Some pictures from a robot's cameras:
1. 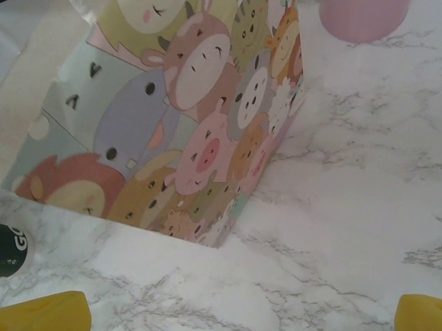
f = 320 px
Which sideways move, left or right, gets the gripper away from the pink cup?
left
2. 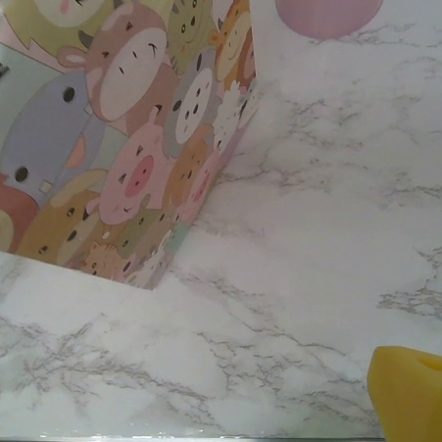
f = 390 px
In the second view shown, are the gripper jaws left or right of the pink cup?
left
